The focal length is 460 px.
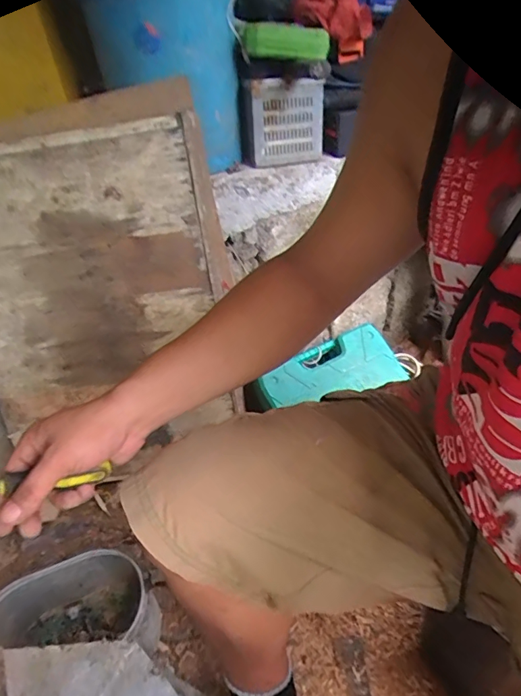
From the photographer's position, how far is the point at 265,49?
0.83 m

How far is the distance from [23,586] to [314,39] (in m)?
1.03

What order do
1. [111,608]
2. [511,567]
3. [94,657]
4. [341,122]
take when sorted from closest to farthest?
1. [511,567]
2. [94,657]
3. [111,608]
4. [341,122]

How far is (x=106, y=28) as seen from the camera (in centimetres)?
77.8

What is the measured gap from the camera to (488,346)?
0.26 m

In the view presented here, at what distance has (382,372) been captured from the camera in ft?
3.41

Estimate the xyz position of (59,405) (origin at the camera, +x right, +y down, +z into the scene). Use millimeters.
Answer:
(-402, 114, 911)

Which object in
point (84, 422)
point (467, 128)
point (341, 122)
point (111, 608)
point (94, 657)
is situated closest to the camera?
point (467, 128)

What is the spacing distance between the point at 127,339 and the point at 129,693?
1.950 feet

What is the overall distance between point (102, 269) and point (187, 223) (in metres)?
0.18

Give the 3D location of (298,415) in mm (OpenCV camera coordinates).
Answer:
(35, 62, 415)

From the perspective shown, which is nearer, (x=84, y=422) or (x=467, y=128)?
(x=467, y=128)

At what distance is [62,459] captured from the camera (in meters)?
0.35

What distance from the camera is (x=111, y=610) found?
76.9cm

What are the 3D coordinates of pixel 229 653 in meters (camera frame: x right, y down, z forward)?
(-0.032, 0.315, 0.470)

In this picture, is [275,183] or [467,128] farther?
[275,183]

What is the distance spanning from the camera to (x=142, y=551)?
2.819ft

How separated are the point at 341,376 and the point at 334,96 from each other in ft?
1.93

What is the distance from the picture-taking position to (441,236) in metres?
0.26

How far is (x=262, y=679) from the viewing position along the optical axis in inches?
19.60

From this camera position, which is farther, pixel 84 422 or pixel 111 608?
pixel 111 608

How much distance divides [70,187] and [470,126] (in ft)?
2.32

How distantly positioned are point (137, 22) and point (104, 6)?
5.7 cm
